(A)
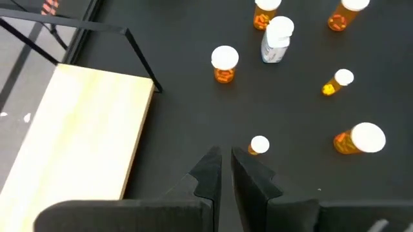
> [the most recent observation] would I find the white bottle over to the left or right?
right
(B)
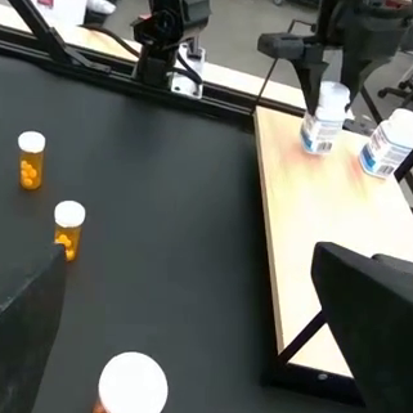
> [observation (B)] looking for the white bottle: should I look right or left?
right
